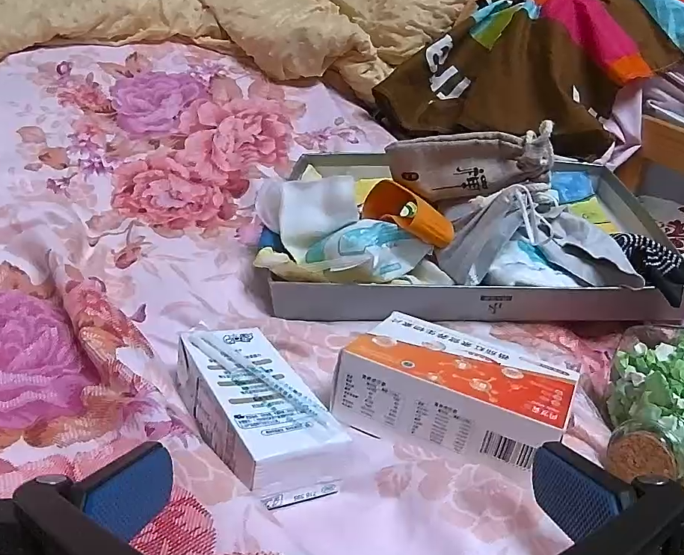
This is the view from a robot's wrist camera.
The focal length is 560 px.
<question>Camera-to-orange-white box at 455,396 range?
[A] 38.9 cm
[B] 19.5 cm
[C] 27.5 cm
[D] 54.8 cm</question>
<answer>C</answer>
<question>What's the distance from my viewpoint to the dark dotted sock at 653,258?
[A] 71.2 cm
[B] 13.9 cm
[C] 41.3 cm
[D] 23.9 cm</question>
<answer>C</answer>
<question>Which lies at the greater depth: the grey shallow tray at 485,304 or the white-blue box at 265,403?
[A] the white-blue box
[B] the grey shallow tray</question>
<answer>B</answer>
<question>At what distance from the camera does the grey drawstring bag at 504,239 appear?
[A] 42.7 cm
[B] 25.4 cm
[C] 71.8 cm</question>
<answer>A</answer>
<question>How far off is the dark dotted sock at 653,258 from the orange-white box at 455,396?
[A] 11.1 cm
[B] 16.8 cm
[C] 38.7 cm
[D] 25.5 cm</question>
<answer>D</answer>
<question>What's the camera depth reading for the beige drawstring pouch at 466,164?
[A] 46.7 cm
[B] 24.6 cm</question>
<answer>A</answer>
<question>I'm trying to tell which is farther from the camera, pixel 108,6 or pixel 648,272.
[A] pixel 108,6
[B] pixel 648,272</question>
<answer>A</answer>
